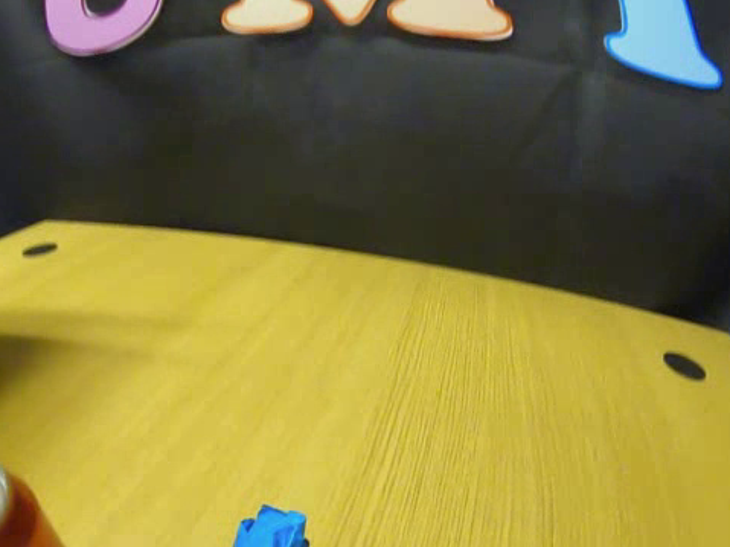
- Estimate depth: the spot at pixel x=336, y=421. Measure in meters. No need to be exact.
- Depth: 0.34m.
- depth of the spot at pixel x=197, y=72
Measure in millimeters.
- Approximately 617mm.
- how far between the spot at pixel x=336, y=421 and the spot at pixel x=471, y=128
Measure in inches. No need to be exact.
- Looks like 18in.
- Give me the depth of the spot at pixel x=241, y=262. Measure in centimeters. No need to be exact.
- It's about 61cm away.
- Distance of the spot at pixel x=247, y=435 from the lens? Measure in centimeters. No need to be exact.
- It's 31cm away.
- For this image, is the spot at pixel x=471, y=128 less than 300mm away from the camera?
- No.
